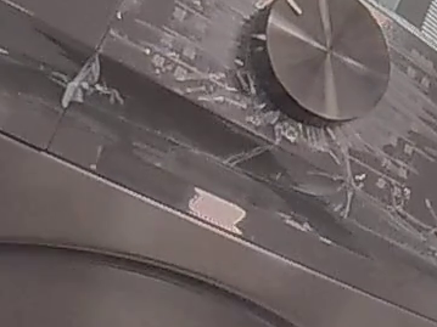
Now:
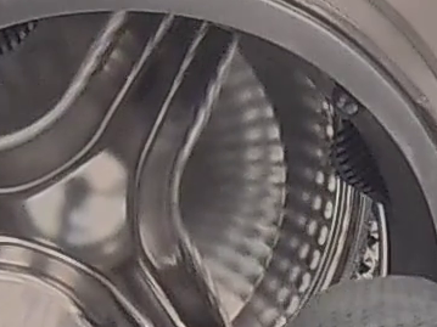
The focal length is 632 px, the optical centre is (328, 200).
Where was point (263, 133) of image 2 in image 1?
out of view
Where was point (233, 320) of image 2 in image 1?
out of view
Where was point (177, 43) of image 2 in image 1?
hidden
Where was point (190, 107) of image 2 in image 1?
out of view
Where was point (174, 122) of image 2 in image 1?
out of view
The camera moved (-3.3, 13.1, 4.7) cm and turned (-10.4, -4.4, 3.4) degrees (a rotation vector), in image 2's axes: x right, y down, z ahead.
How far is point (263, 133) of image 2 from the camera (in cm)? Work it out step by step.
Same point in image 1: out of view, so can't triangulate
Depth: about 56.6 cm
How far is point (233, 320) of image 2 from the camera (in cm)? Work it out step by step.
Same point in image 1: out of view, so can't triangulate
Depth: about 59.3 cm
